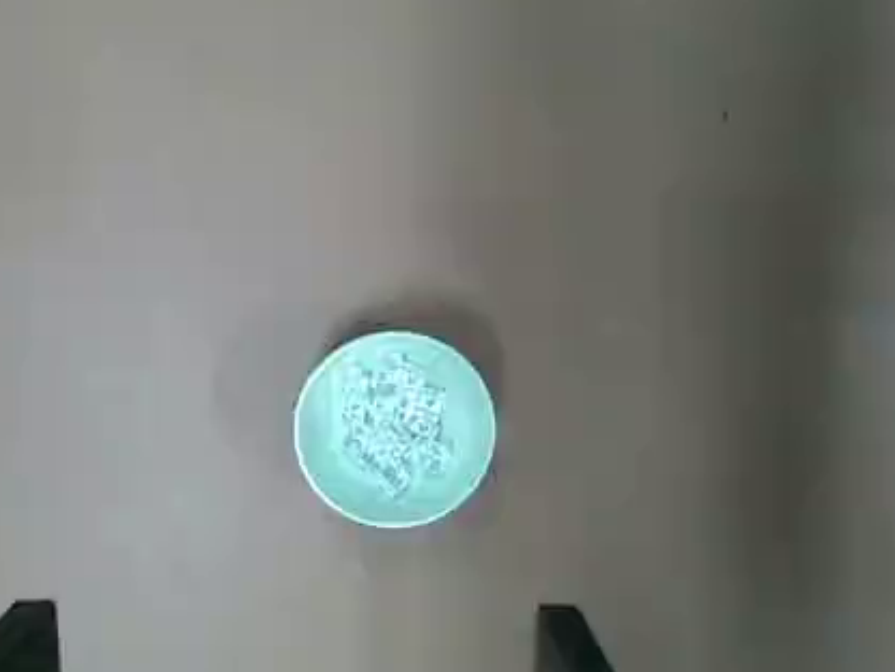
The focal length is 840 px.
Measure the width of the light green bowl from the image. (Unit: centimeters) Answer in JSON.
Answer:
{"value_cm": 13.6}
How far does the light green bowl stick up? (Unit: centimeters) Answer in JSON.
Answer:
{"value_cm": 3.9}
